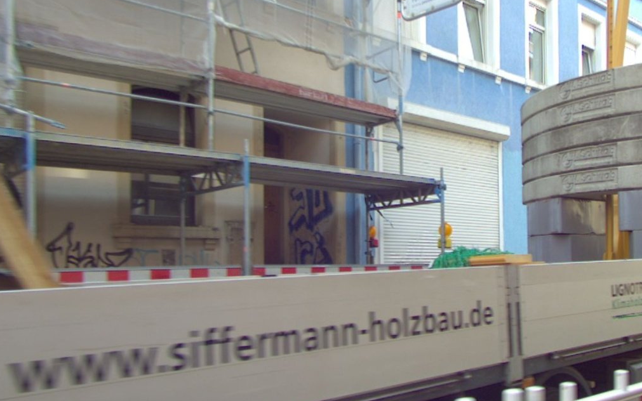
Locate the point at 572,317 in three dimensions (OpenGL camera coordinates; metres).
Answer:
(1.54, -0.70, -3.76)

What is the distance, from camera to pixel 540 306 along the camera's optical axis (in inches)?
142

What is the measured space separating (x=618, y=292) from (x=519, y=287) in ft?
3.88

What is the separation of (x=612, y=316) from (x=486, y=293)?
1.38 meters

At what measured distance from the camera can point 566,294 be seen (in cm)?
377

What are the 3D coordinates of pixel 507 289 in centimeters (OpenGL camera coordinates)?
(103, -48, -343)

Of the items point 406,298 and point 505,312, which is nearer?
point 406,298

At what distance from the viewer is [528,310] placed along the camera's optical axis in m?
3.56

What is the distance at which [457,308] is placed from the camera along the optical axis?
3164 mm

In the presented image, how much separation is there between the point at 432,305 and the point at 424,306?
40 millimetres

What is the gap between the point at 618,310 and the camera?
4.18m

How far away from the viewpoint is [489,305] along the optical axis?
339 centimetres

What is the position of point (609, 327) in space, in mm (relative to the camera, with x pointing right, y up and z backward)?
(1925, -819, -4086)

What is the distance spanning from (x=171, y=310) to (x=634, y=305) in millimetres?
3401

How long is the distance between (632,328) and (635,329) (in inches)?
1.4

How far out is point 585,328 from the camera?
12.8ft

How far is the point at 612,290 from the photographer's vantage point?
4.12 meters

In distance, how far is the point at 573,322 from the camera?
383cm

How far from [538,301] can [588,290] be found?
1.90ft
